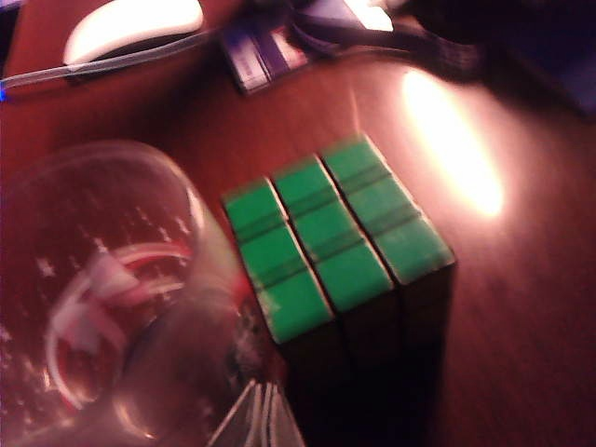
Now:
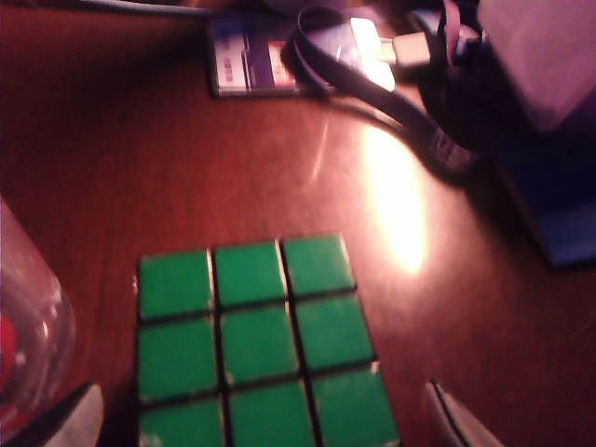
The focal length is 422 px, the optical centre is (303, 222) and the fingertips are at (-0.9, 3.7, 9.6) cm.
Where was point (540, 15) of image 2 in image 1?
out of view
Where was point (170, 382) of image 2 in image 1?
[272, 270]
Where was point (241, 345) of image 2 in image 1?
[314, 234]
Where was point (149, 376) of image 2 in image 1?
[256, 271]
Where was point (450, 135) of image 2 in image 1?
[452, 40]
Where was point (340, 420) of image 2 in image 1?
[404, 257]
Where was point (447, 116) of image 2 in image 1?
[447, 29]
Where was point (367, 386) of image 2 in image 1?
[418, 231]
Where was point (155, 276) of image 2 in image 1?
[238, 212]
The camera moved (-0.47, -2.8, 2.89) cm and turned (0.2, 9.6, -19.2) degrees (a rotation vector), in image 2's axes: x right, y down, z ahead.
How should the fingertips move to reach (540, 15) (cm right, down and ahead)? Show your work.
Match in image 1: out of view, so can't triangulate
Depth ≈ 20.6 cm
Right of the camera = (x − centre x) × depth / focal length = (540 − 303) × 20.6 / 422 = 11.6 cm
Down from the camera = (y − centre y) × depth / focal length = (15 − 222) × 20.6 / 422 = -10.1 cm
Offset = (right, down, depth) − fingertips = (11.6, -10.1, 20.6) − (-0.9, 3.7, 9.6) = (12.5, -13.8, 11.0) cm
Would the fingertips close on that exact spot? no
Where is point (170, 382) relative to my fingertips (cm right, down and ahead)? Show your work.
Match in image 1: (272, 270)
Lens distortion: small
With the camera's turn undone = (272, 270) rotated by (-0.2, -9.6, 19.2) degrees = (186, 248)
Shift in y = 248 − 382 = -134 px
Pixels from centre = 248 − 222 = 26 px
Depth = (focal length × move down − pixels from centre × move ahead) / shift = (422 × (-2.8) − 26 × 2.89) / (-134) = (-1181.6 − 75.14) / (-134) = -1256.74 / (-134) = 9.4 cm
Right of the camera = (x − centre x) × depth / focal length = (170 − 303) × 9.4 / 422 = -3.0 cm
Down from the camera = (y − centre y) × depth / focal length = (382 − 222) × 9.4 / 422 = 3.6 cm
Offset = (right, down, depth) − fingertips = (-3.0, 3.6, 9.4) − (-0.9, 3.7, 9.6) = (-2.1, -0.1, -0.2) cm
Would the fingertips close on that exact spot? maybe
